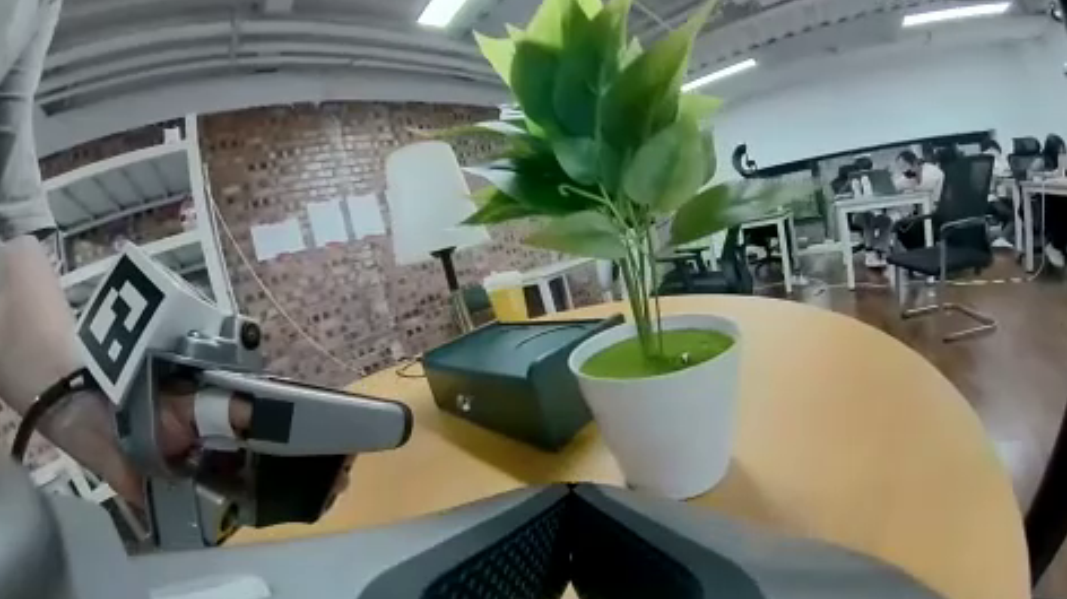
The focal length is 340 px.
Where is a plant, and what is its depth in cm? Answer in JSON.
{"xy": [611, 150], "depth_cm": 16.8}
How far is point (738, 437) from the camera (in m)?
0.237
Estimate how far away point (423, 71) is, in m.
2.134
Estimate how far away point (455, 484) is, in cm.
26.5
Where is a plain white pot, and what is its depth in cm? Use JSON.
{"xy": [665, 428], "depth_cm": 17.7}
